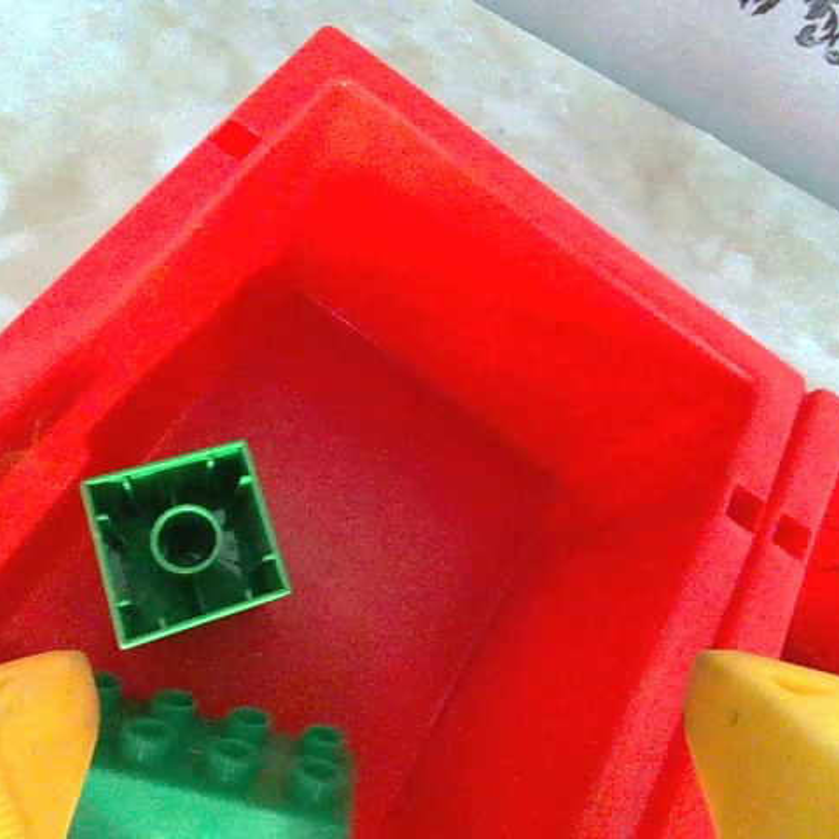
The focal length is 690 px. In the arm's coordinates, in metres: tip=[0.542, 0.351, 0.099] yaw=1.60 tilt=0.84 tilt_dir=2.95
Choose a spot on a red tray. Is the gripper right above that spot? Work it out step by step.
Red tray: at (528, 263)
Going straight down, the gripper lands at: (310, 686)
Offset right in the image ≈ 0.032 m
Offset up in the image ≈ 0.082 m
Image right, in the arm's axes = (cos(yaw), sin(yaw)) = (cos(1.60), sin(1.60)) = (-0.029, 1.000)
Image up, in the arm's axes = (-sin(yaw), cos(yaw)) = (-1.000, -0.029)
Move = offset right * image right + offset up * image up = 0.032 * (-0.029, 1.000) + 0.082 * (-1.000, -0.029) = (-0.083, 0.030) m
Target = tip + move = (0.542, 0.351) + (-0.083, 0.030) = (0.459, 0.381) m
Length of the move = sqrt((-0.083)^2 + 0.030^2) = 0.088 m
Lined up (within 0.02 m)? 0.088 >= 0.02, so no
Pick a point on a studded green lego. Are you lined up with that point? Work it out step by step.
Studded green lego: at (215, 762)
Going straight down, the gripper lands at: (310, 686)
Offset right in the image ≈ -0.022 m
Offset up in the image ≈ -0.012 m
Image right, in the arm's axes = (cos(yaw), sin(yaw)) = (cos(1.60), sin(1.60)) = (-0.029, 1.000)
Image up, in the arm's axes = (-sin(yaw), cos(yaw)) = (-1.000, -0.029)
Move = offset right * image right + offset up * image up = -0.022 * (-0.029, 1.000) + (-0.012) * (-1.000, -0.029) = (0.013, -0.022) m
Target = tip + move = (0.542, 0.351) + (0.013, -0.022) = (0.555, 0.329) m
Length of the move = sqrt(0.013^2 + (-0.022)^2) = 0.026 m
Lined up (within 0.02 m)? 0.026 >= 0.02, so no
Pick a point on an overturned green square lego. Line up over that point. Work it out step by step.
Overturned green square lego: at (187, 544)
Going straight down, the gripper lands at: (310, 686)
Offset right in the image ≈ -0.031 m
Offset up in the image ≈ 0.028 m
Image right, in the arm's axes = (cos(yaw), sin(yaw)) = (cos(1.60), sin(1.60)) = (-0.029, 1.000)
Image up, in the arm's axes = (-sin(yaw), cos(yaw)) = (-1.000, -0.029)
Move = offset right * image right + offset up * image up = -0.031 * (-0.029, 1.000) + 0.028 * (-1.000, -0.029) = (-0.027, -0.032) m
Target = tip + move = (0.542, 0.351) + (-0.027, -0.032) = (0.515, 0.319) m
Length of the move = sqrt((-0.027)^2 + (-0.032)^2) = 0.042 m
Lined up already (within 0.02 m)? 0.042 >= 0.02, so no
